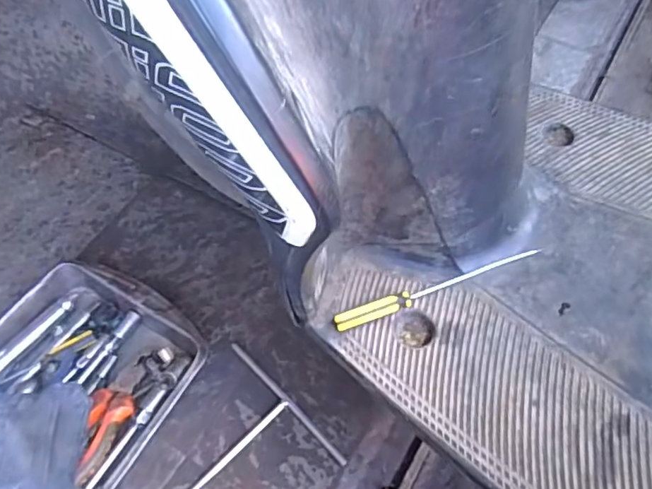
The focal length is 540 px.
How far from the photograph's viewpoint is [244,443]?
61.7 centimetres

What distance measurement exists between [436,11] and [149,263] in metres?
0.569

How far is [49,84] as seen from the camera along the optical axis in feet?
3.099

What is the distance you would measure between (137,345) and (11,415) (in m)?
0.151

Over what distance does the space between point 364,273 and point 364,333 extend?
0.056 meters

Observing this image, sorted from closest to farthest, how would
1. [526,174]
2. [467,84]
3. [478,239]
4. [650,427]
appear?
[467,84] → [650,427] → [478,239] → [526,174]

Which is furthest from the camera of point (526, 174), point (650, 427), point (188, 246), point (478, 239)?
point (188, 246)

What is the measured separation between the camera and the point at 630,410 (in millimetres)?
384

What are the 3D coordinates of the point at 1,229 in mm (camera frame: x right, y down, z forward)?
(-461, -22, 790)

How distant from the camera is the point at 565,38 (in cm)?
97.6

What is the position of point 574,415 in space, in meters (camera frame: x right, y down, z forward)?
(0.182, 0.125, 0.390)

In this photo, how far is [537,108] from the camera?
0.560 metres

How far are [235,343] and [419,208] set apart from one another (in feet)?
1.169

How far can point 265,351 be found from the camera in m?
0.672

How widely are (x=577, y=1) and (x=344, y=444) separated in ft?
3.030

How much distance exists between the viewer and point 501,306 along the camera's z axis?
0.445 metres

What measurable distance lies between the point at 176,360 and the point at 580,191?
482 mm

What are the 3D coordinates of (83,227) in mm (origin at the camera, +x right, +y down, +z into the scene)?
(-345, -25, 787)

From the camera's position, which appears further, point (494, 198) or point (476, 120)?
point (494, 198)

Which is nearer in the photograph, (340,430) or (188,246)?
(340,430)

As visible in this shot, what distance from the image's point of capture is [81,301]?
2.333 feet

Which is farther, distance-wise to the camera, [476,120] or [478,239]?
[478,239]

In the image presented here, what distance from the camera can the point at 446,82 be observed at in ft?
1.060
